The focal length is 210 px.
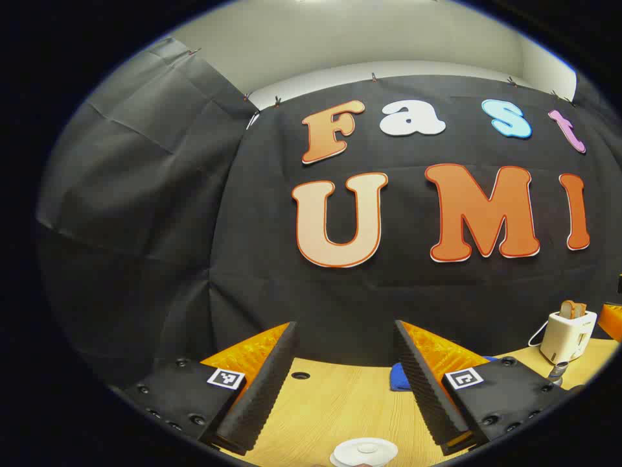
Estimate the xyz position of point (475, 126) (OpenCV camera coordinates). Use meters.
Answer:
(0.540, -0.433, 0.448)

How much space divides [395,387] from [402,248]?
0.439 metres

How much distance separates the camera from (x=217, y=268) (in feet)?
2.388

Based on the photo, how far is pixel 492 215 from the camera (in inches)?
16.01

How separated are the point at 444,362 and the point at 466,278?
1.702ft

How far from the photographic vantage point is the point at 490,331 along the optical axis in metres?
0.371

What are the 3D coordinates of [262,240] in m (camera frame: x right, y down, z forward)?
(-0.176, 0.027, 0.731)

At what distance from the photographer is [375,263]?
22.37 inches

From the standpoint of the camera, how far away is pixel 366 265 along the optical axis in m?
0.580

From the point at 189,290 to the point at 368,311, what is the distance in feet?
1.975

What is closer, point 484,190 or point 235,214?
point 484,190

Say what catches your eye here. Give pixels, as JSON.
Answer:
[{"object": "teacup lid", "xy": [365, 451]}]

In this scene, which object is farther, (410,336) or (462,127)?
(462,127)

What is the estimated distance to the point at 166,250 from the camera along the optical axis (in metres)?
0.558

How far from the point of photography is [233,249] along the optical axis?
739 millimetres

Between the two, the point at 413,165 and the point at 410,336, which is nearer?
the point at 410,336

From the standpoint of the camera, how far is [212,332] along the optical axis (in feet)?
2.144

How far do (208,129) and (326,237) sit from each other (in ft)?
2.392
